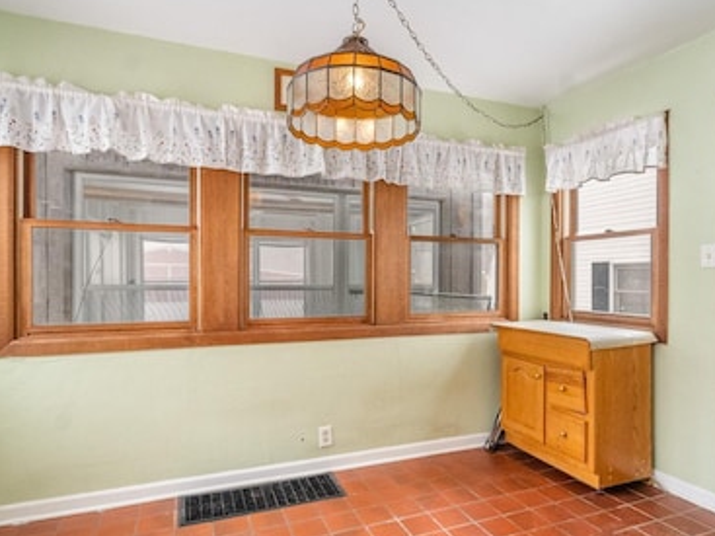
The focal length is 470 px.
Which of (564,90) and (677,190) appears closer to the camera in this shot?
(677,190)

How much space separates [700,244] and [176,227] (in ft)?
9.41

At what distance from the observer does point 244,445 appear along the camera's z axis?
2.77 meters

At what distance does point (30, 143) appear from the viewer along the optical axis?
2.42 m

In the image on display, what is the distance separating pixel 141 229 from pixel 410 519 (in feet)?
6.87

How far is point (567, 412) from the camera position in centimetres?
265

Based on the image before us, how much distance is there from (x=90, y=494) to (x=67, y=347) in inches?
30.4

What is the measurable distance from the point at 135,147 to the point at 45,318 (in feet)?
3.33

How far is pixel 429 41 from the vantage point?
2.63 m

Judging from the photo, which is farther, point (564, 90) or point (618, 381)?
point (564, 90)

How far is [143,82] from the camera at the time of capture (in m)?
2.66

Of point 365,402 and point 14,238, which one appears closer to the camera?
point 14,238

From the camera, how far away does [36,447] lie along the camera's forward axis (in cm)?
245

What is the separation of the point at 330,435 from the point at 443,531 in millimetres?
947

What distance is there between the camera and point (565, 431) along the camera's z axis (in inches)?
105

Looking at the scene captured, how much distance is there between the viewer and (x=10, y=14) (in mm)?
2488

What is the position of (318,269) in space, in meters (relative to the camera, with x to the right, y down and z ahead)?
(-0.24, 0.02, 3.10)

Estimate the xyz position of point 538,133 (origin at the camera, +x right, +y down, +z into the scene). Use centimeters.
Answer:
(139, -101, 356)

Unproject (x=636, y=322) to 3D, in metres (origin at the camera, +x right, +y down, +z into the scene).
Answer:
(1.74, 0.35, 2.83)

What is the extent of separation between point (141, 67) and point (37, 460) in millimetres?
2113

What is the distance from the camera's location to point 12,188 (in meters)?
2.45
